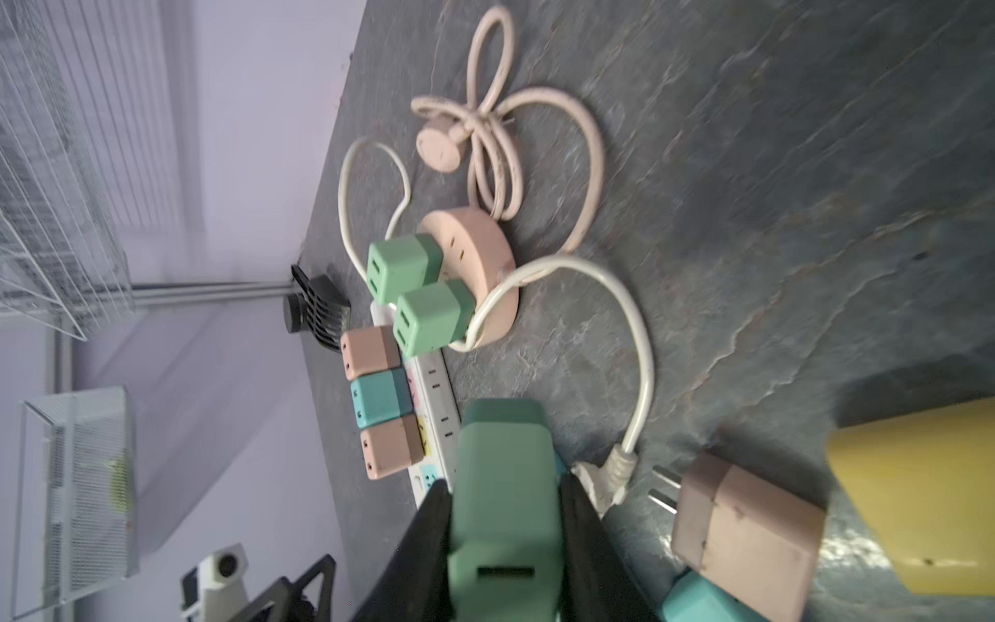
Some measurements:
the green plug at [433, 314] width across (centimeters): 4
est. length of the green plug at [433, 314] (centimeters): 6
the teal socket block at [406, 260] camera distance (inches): 9
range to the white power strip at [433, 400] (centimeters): 32
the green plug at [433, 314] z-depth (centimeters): 22
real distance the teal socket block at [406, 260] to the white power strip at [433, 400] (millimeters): 136
